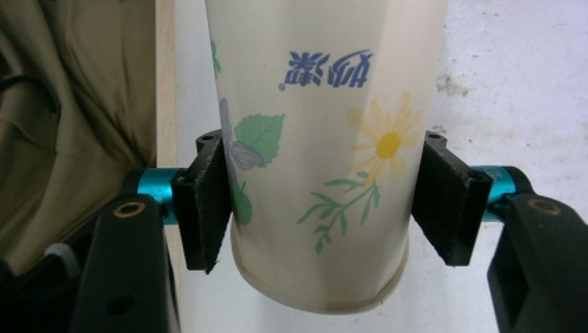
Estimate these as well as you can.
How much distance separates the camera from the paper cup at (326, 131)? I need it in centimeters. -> 6.6 cm
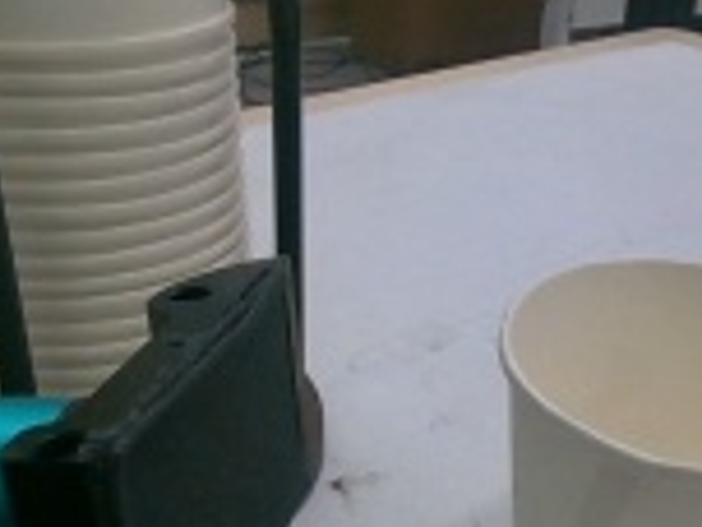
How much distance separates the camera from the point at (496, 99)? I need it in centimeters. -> 56.9 cm
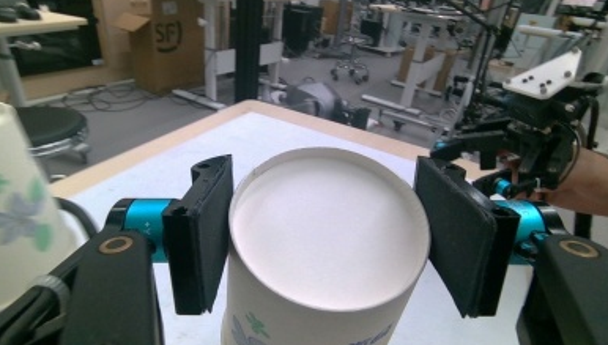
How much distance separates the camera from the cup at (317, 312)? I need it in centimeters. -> 7.2 cm
